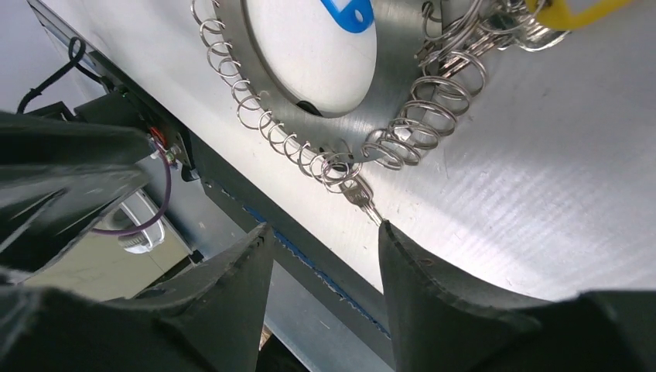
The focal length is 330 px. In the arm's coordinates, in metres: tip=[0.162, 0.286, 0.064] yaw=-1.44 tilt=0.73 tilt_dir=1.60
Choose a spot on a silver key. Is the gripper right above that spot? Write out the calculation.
Silver key: pixel (358, 194)
Where the gripper would land: (382, 169)
Offset right in the picture ≈ -0.014 m
Offset up in the picture ≈ -0.028 m
Picture right, in the arm's axes = (cos(yaw), sin(yaw)) = (cos(-1.44), sin(-1.44)) = (0.130, -0.991)
Picture up, in the arm's axes = (-sin(yaw), cos(yaw)) = (0.991, 0.130)
Move = offset right · picture right + offset up · picture up = -0.014 · (0.130, -0.991) + (-0.028) · (0.991, 0.130) = (-0.030, 0.010) m
Target = tip + move = (0.162, 0.286) + (-0.030, 0.010) = (0.132, 0.296) m
Length of the move = √((-0.030)² + 0.010²) = 0.032 m
Lined up (within 0.02 m)? 0.032 ≥ 0.02, so no
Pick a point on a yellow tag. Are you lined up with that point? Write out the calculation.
Yellow tag: pixel (565, 15)
Where the gripper would land: (382, 169)
Offset right in the picture ≈ 0.048 m
Offset up in the picture ≈ 0.089 m
Picture right, in the arm's axes = (cos(yaw), sin(yaw)) = (cos(-1.44), sin(-1.44)) = (0.130, -0.991)
Picture up, in the arm's axes = (-sin(yaw), cos(yaw)) = (0.991, 0.130)
Move = offset right · picture right + offset up · picture up = 0.048 · (0.130, -0.991) + 0.089 · (0.991, 0.130) = (0.094, -0.036) m
Target = tip + move = (0.162, 0.286) + (0.094, -0.036) = (0.256, 0.250) m
Length of the move = √(0.094² + (-0.036)²) = 0.101 m
Lined up (within 0.02 m)? 0.101 ≥ 0.02, so no
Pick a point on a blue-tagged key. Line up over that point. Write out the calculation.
Blue-tagged key: pixel (353, 18)
Where the gripper would land: (382, 169)
Offset right in the picture ≈ -0.022 m
Offset up in the picture ≈ 0.070 m
Picture right, in the arm's axes = (cos(yaw), sin(yaw)) = (cos(-1.44), sin(-1.44)) = (0.130, -0.991)
Picture up, in the arm's axes = (-sin(yaw), cos(yaw)) = (0.991, 0.130)
Move = offset right · picture right + offset up · picture up = -0.022 · (0.130, -0.991) + 0.070 · (0.991, 0.130) = (0.067, 0.031) m
Target = tip + move = (0.162, 0.286) + (0.067, 0.031) = (0.229, 0.317) m
Length of the move = √(0.067² + 0.031²) = 0.074 m
Lined up before moving (within 0.02 m)? 0.074 ≥ 0.02, so no
